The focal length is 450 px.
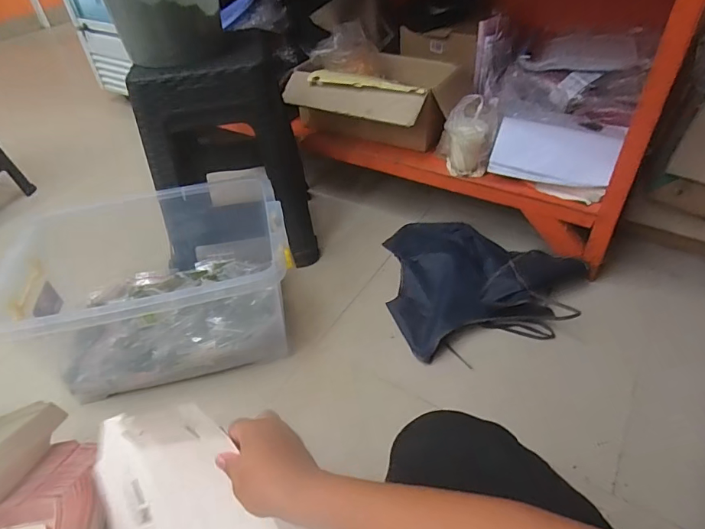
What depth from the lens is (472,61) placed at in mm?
1360

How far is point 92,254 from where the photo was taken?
1187 mm

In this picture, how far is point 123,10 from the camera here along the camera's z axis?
85.1 cm

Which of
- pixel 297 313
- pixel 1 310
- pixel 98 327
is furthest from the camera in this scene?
pixel 297 313

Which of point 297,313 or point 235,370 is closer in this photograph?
point 235,370

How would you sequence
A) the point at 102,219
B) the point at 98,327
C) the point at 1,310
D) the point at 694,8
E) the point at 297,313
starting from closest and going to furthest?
the point at 694,8
the point at 1,310
the point at 98,327
the point at 297,313
the point at 102,219

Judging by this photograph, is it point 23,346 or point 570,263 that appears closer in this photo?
point 23,346

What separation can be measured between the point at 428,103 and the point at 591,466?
87.6cm

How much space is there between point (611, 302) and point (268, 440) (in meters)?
0.901

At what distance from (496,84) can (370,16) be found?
508 mm

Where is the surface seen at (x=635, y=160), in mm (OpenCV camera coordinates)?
(550, -202, 873)

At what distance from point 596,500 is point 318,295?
697 millimetres

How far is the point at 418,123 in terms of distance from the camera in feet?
3.918

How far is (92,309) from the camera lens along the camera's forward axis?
93.5 cm

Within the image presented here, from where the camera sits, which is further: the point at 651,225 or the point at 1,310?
the point at 651,225

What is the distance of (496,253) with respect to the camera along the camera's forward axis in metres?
1.079

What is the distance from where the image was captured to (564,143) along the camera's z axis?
40.82 inches

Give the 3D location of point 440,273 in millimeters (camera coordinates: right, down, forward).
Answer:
(218, 22, 1107)

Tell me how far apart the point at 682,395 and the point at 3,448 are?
1.183 metres

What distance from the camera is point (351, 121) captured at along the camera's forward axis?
4.281ft

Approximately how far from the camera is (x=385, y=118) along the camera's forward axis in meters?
1.148

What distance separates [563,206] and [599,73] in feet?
1.420

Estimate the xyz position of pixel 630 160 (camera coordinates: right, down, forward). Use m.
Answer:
(0.544, -0.204, 0.878)
